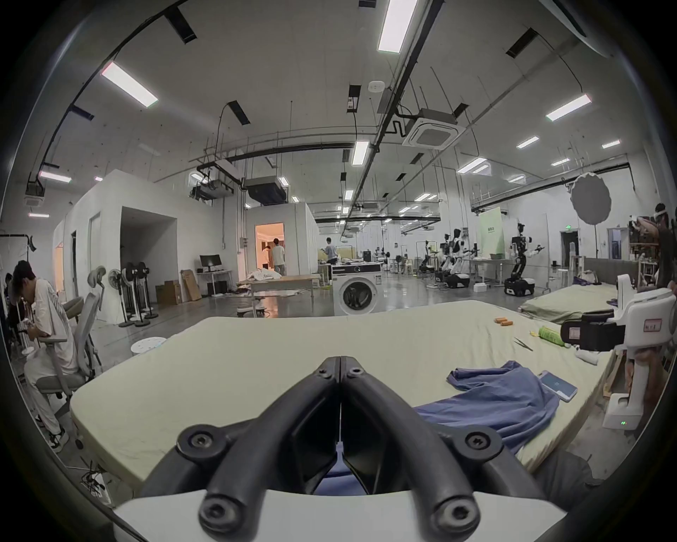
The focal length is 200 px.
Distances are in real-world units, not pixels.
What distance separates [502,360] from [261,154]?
559.0 centimetres

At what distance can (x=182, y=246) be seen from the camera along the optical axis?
175.60 inches

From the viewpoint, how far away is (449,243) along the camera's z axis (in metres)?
5.157

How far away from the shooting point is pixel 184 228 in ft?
14.874

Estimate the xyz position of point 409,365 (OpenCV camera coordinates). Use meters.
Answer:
(0.239, 0.320, 0.603)

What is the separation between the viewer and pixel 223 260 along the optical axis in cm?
622.9

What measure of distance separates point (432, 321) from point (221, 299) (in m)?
5.605

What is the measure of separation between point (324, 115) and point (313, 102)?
0.668 metres

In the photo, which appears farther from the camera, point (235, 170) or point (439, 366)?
point (235, 170)

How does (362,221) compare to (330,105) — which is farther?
(362,221)

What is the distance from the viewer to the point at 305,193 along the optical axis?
8.686 m

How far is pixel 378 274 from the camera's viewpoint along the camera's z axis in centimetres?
234.6

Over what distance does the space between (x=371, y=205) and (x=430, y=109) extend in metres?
5.738

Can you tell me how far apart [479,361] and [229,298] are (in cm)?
581.4

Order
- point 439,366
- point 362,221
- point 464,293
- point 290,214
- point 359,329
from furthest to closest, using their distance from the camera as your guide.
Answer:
point 362,221 → point 290,214 → point 464,293 → point 359,329 → point 439,366

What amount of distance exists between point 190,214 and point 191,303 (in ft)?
8.817

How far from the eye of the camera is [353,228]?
27.759ft

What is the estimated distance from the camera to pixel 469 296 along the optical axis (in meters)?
3.674

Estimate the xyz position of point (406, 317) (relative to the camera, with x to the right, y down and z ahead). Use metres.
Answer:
(0.401, 0.272, 1.128)

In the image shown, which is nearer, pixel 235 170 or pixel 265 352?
pixel 265 352

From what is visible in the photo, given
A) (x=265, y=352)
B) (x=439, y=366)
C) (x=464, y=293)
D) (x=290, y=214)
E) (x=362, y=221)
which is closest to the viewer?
(x=439, y=366)

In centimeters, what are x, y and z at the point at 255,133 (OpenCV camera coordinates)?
(-277.0, -458.7, 525.0)

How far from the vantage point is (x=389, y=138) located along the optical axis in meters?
6.145
